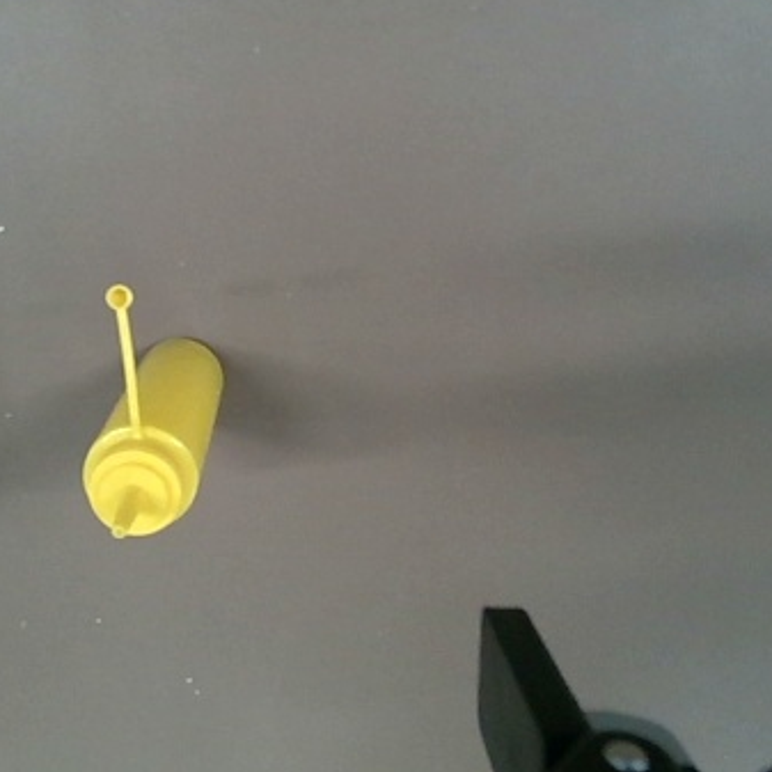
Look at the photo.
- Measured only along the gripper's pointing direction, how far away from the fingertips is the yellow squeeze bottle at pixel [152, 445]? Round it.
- 8 in or so.
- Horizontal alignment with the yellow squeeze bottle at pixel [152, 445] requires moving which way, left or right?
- Pretty sure it's left.
